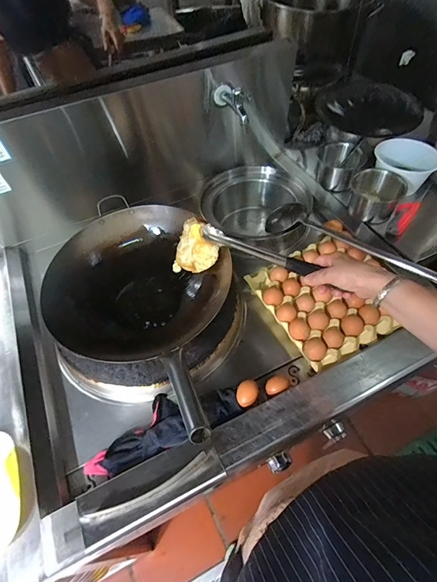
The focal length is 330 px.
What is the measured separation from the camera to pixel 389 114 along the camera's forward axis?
0.938m

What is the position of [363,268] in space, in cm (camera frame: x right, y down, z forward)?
(20.8, -3.2, 47.5)

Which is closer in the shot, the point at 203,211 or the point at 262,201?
the point at 203,211

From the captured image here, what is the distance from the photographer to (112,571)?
1.086m

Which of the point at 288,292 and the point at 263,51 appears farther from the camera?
the point at 263,51

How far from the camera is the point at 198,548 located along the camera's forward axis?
113.0 cm

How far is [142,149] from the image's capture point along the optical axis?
1235 mm

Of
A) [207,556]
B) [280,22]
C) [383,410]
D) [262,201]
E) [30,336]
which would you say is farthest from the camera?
[383,410]

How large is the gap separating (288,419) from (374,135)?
2.639 feet

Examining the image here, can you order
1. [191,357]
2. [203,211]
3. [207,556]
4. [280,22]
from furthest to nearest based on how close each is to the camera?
[280,22] → [207,556] → [203,211] → [191,357]

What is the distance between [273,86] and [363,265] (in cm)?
95.0

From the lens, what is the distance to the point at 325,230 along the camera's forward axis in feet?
2.736

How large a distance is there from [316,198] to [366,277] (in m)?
0.587

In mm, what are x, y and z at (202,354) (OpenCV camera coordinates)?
(-32, 125, 660)

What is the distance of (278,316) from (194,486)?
36.7 centimetres

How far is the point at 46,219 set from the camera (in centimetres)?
106.6

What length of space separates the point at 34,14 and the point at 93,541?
5.605 ft

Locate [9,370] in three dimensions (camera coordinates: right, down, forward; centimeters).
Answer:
(-50.4, 19.2, 80.2)

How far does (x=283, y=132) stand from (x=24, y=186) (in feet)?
2.804

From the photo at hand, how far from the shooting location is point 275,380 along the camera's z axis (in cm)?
66.6

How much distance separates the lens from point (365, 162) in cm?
94.0

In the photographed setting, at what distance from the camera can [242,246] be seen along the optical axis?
2.153 ft

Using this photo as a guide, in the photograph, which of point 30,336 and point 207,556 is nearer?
point 30,336
